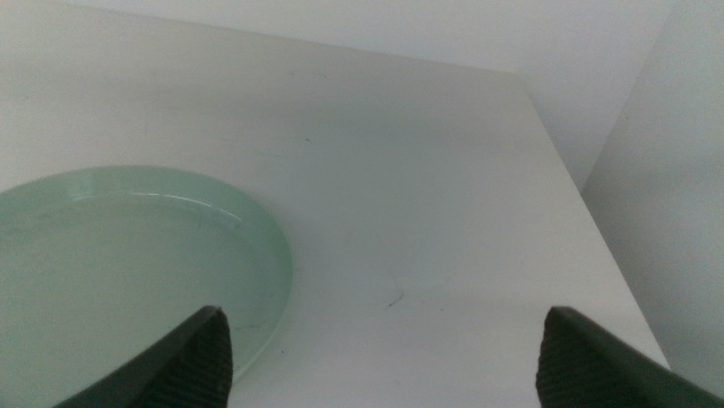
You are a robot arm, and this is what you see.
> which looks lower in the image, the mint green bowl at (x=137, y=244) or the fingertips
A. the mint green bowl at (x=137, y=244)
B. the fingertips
B
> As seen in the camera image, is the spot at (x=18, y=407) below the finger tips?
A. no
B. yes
B
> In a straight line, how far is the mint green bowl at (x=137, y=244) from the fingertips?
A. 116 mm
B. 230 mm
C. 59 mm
B
